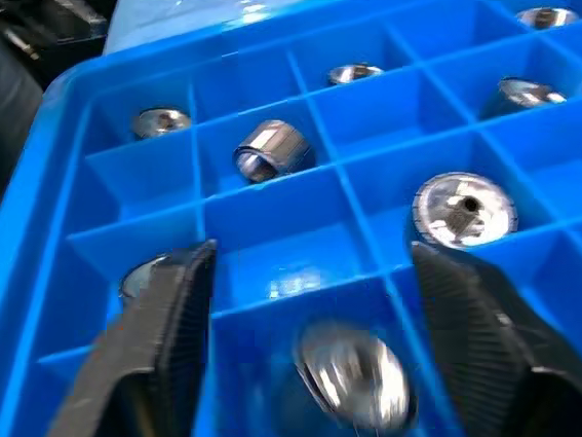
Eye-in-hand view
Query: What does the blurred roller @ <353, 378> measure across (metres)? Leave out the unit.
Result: 0.023
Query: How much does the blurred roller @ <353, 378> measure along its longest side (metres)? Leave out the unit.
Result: 0.032
